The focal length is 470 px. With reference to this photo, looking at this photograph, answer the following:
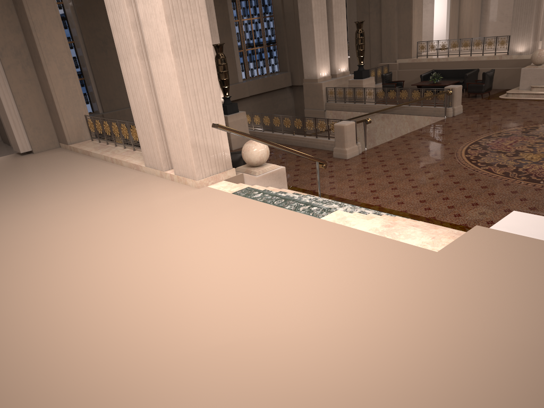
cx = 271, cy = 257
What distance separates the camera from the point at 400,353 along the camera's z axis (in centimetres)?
331

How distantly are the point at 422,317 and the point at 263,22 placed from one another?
23394 mm

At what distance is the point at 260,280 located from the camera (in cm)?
449

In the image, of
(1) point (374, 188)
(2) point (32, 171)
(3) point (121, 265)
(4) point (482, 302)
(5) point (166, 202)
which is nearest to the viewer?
(4) point (482, 302)

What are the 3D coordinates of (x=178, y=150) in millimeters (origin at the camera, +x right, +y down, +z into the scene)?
(-1471, -1691, 7386)

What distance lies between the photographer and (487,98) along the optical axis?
15576 millimetres

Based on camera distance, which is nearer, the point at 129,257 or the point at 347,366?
the point at 347,366

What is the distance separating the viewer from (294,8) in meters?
22.8

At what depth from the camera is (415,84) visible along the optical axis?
17258 millimetres

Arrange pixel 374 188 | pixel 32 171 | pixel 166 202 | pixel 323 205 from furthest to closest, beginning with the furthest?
pixel 32 171 → pixel 374 188 → pixel 166 202 → pixel 323 205

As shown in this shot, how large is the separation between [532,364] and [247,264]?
2.71 meters

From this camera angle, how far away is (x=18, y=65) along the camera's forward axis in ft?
35.5

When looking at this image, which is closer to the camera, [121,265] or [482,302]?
[482,302]

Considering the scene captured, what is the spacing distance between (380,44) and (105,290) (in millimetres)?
19136

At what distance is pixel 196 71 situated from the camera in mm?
6790

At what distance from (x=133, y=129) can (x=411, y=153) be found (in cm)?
630

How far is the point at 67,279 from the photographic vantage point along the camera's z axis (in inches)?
198

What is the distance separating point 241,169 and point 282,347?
5.45m

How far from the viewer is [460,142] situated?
11.4 metres

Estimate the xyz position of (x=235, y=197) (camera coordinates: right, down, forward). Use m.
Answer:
(-0.53, -0.86, 6.74)

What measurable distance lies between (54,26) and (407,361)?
1100 cm

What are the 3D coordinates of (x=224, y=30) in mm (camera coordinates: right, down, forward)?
(-2183, -10456, 21492)

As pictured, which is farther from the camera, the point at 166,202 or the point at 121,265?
the point at 166,202
